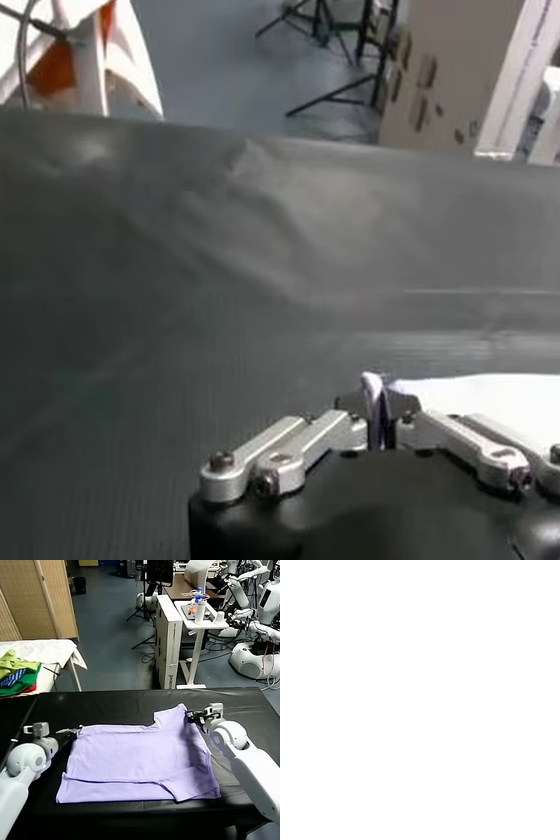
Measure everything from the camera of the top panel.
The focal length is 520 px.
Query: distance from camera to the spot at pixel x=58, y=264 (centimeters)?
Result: 27.4
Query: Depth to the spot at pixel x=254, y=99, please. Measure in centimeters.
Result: 234.3
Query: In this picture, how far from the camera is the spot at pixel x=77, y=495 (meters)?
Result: 0.191
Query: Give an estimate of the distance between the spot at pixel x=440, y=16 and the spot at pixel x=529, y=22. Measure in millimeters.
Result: 415
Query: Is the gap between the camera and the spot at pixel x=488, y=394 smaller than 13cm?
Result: no
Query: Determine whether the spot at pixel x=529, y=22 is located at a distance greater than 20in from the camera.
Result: yes
